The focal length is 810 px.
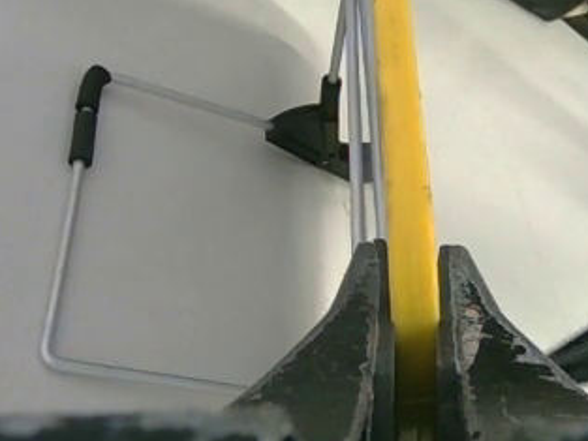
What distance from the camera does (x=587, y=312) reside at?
56.8 cm

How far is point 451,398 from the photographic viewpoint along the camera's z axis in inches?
3.12

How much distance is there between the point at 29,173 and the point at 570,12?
23.72 inches

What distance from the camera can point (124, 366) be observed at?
1.145ft

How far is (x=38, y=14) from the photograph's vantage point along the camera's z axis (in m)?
0.413

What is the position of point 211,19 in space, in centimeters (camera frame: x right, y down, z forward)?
(-4.7, -11.9, 48.5)

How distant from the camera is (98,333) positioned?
1.146 ft

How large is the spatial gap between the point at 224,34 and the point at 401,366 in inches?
16.58

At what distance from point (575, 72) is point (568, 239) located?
0.245 metres

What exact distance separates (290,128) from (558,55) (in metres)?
0.417

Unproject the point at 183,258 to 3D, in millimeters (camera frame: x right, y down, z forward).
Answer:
(-49, 16, 391)

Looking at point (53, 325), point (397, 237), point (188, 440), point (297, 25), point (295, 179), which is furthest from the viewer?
point (297, 25)

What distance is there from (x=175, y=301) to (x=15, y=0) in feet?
0.548

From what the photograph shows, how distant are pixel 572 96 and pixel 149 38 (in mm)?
444

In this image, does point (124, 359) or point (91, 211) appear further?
point (91, 211)

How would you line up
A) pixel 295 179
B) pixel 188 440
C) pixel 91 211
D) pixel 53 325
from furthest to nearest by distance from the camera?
pixel 295 179
pixel 91 211
pixel 53 325
pixel 188 440

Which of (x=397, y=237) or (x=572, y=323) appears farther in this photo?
(x=572, y=323)

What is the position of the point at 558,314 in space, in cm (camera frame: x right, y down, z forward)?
(18.3, 6.5, 54.5)

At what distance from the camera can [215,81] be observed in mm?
463

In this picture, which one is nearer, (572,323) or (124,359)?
(124,359)

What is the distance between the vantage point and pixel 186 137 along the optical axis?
430 mm

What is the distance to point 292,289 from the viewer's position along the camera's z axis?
0.418m

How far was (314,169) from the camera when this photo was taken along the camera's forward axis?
474 millimetres
